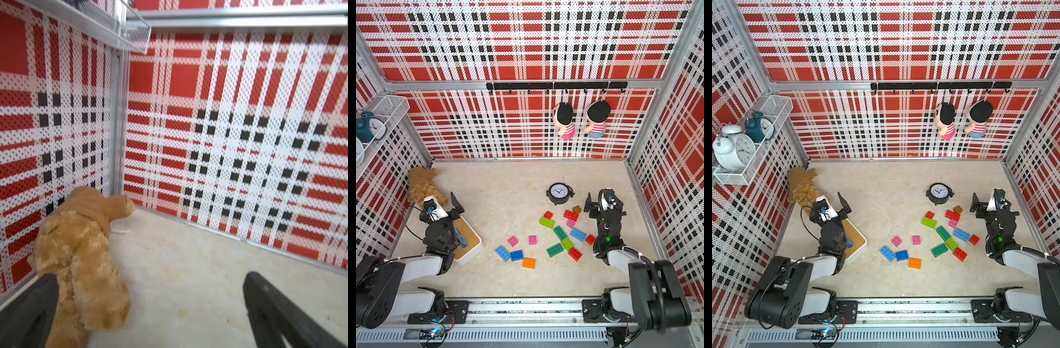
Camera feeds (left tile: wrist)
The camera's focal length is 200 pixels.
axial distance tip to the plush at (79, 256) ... 0.127 m
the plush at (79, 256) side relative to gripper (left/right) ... Left
